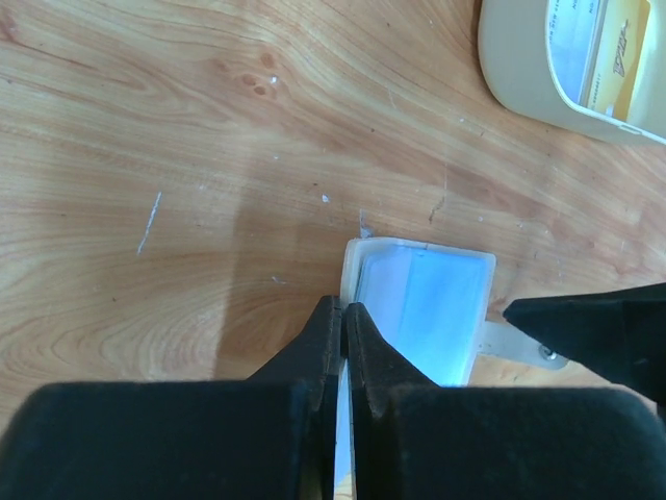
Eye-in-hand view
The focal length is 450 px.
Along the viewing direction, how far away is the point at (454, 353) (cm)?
Close to 25.0 cm.
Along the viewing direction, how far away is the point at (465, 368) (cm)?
Close to 25.9 cm.
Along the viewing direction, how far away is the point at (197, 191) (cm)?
Close to 16.3 cm.
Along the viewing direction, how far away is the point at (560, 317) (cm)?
Close to 19.0 cm.
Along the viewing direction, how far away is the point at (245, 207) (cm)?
Close to 17.4 cm.
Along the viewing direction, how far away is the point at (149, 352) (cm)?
Close to 16.5 cm.
